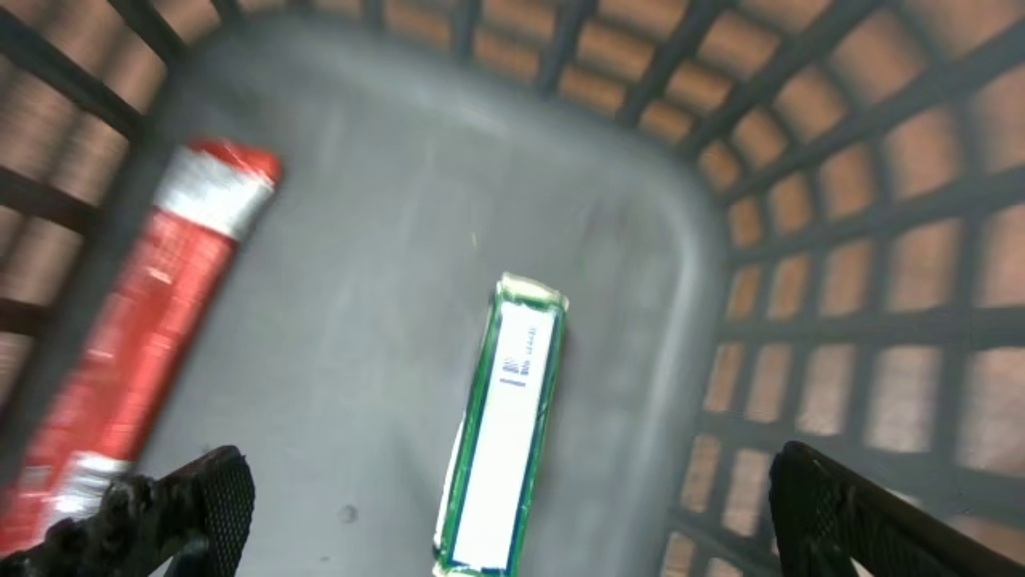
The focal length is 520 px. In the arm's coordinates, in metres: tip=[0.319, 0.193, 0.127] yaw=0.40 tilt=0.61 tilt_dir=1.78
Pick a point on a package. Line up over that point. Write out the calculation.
Package: at (500, 438)
Going straight down, the gripper lands at: (474, 418)
Offset right in the image: about 0.009 m
Offset up in the image: about -0.007 m
Image right, in the arm's axes = (cos(yaw), sin(yaw)) = (cos(0.40), sin(0.40)) = (0.921, 0.389)
Image up, in the arm's axes = (-sin(yaw), cos(yaw)) = (-0.389, 0.921)
Move = offset right * image right + offset up * image up = 0.009 * (0.921, 0.389) + (-0.007) * (-0.389, 0.921) = (0.011, -0.003) m
Goal = tip + move = (0.319, 0.193) + (0.011, -0.003) = (0.330, 0.190) m
Distance to move = sqrt(0.011^2 + (-0.003)^2) = 0.011 m
Lined up already (within 0.02 m)? 0.011 < 0.02, so yes
